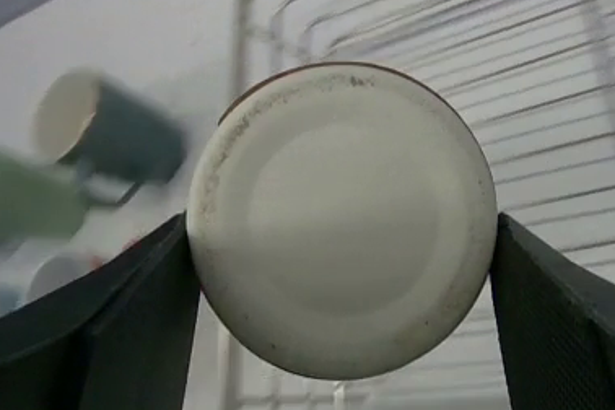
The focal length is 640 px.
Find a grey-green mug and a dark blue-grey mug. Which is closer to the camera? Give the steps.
Grey-green mug: pixel (2, 196), depth ≈ 54.5 cm
Dark blue-grey mug: pixel (96, 127), depth ≈ 49.0 cm
Comparison: 49.0 < 54.5
Closer to the camera: dark blue-grey mug
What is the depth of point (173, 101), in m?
0.612
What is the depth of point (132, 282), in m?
0.096
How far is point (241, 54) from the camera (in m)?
0.422
